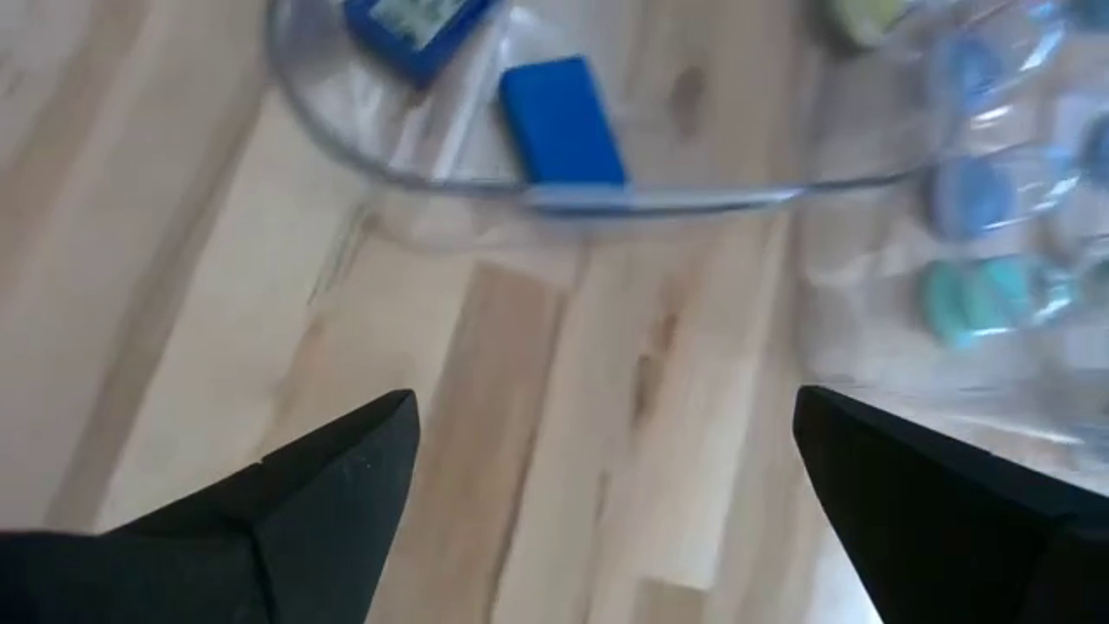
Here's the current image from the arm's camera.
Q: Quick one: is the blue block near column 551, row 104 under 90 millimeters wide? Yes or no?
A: Yes.
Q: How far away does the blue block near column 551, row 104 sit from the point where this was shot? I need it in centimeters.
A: 20.8
